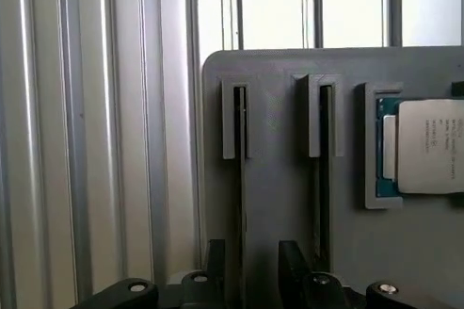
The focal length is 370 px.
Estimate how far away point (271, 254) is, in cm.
18.3
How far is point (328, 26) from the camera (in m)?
0.186
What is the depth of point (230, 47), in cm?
18.8
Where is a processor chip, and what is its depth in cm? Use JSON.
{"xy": [440, 129], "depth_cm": 16.5}
